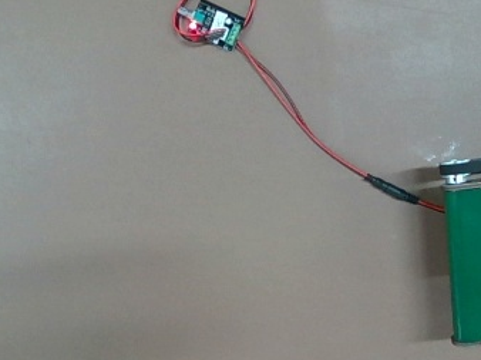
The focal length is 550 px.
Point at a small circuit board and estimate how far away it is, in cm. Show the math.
Pixel: (214, 20)
Opposite edges: (193, 13), (238, 35)
Size in the image = √((238 − 193)² + (35 − 13)²) = 50 px
Physical size ≈ 4.9 cm
Depth = focal length × physical size / size in the image = 550 × 4.9 / 50 = 53.9 cm
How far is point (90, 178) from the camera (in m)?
0.59
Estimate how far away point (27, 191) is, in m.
0.59
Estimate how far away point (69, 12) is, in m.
0.56
